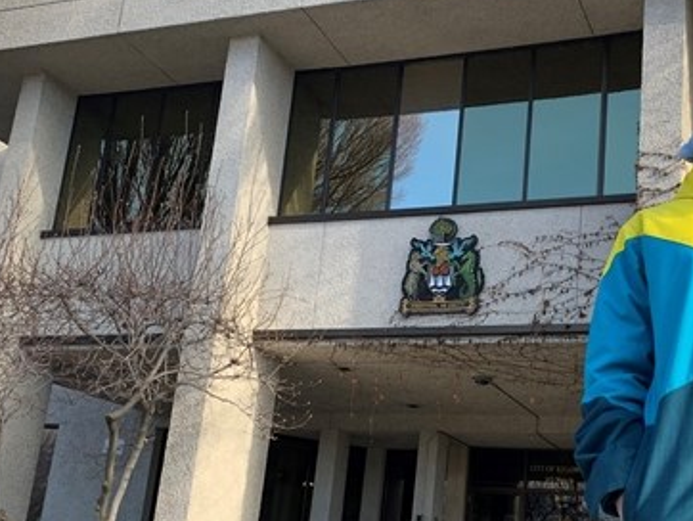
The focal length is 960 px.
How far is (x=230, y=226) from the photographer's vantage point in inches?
494

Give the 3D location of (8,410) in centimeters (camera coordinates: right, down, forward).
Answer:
(-458, 208, 1373)

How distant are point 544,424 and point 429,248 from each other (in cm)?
542

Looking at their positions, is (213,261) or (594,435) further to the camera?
(213,261)

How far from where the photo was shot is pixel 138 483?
56.9 feet

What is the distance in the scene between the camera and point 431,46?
1303 cm

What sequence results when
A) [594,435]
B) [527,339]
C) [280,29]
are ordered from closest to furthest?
[594,435] → [527,339] → [280,29]

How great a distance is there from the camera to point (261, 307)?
41.6 feet

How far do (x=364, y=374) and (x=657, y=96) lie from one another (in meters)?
5.65

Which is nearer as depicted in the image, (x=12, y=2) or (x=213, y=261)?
(x=213, y=261)

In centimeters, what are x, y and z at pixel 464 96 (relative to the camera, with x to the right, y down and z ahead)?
(159, -219, 1298)

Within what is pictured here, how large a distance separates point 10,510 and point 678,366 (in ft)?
44.9

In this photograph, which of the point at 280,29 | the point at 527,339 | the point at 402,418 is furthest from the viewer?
the point at 402,418

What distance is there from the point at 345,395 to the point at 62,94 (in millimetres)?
6305

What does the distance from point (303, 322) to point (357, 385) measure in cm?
255

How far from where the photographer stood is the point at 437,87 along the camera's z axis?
43.5ft

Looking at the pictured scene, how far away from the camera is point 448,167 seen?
41.3ft

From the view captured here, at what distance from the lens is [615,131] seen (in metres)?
11.7

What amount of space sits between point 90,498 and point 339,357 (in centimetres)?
660

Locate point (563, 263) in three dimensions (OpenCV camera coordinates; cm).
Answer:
(252, 3, 1102)

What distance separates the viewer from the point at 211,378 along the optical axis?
39.1 ft

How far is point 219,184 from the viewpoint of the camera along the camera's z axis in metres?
12.9

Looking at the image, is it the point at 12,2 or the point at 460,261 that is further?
the point at 12,2
